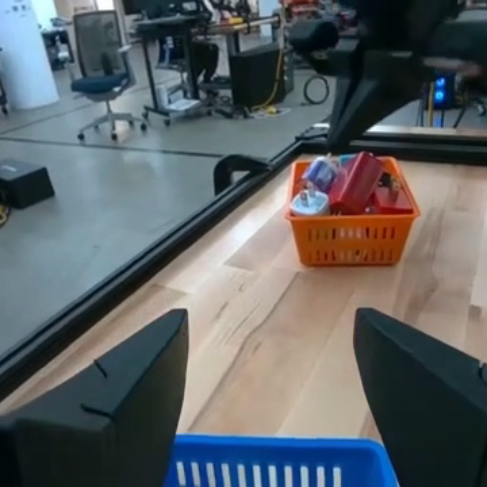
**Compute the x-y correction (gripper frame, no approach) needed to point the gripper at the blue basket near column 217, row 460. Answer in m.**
0.02 m to the left, then 0.10 m down.

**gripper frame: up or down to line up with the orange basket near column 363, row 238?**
Down.

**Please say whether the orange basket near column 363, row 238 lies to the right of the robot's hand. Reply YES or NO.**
YES.

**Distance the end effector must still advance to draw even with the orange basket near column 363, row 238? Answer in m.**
0.27 m.

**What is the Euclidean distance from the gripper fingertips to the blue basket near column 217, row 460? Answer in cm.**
12 cm.

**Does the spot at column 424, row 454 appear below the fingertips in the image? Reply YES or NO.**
YES.

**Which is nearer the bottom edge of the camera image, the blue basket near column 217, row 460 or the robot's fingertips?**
The blue basket near column 217, row 460.

